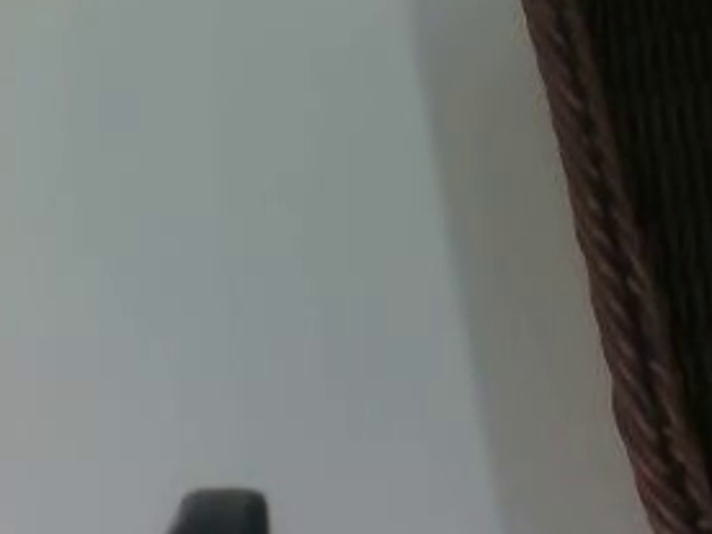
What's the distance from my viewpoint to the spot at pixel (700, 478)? approximately 14.9 inches
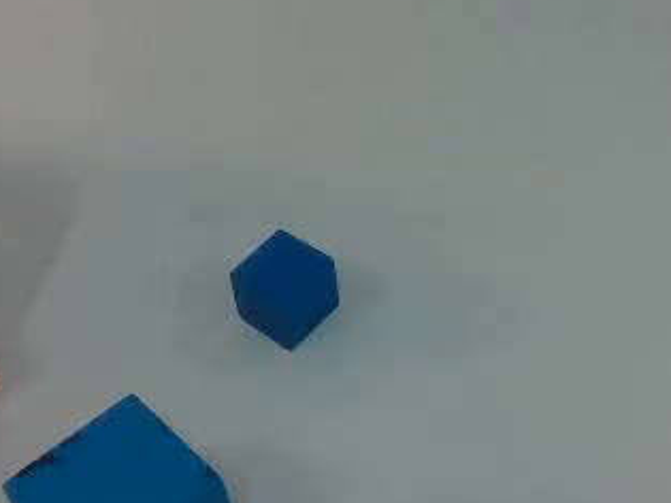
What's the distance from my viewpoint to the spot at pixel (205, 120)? approximately 23.6 inches
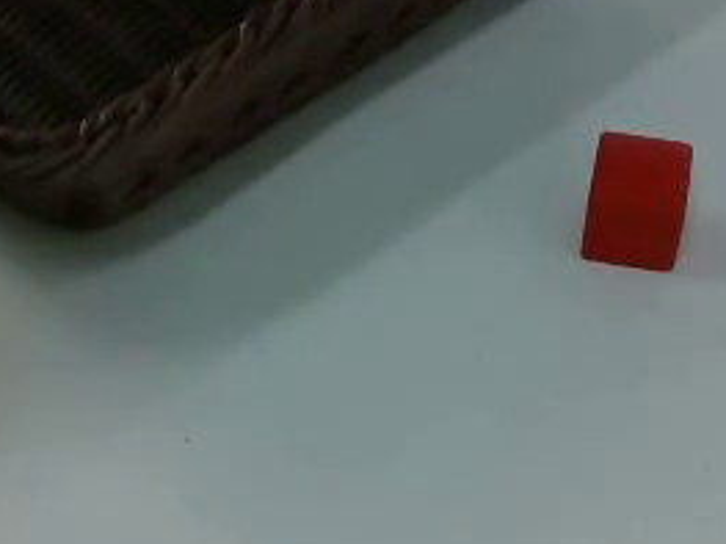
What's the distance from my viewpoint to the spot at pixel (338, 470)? approximately 18.7 inches
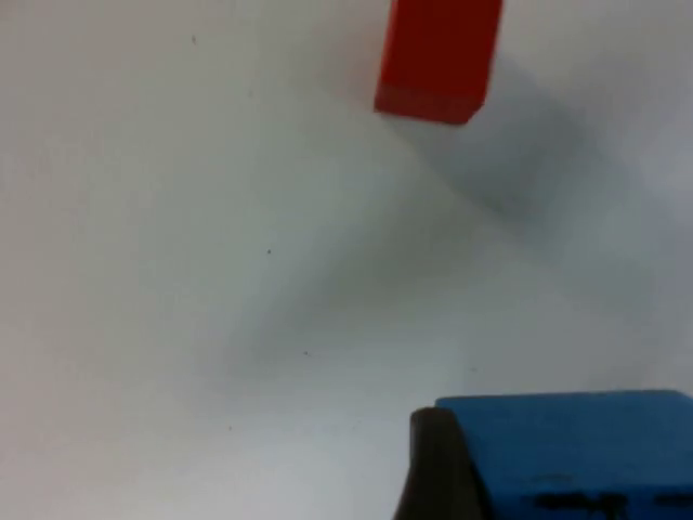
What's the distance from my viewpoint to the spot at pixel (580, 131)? approximately 8.0 inches
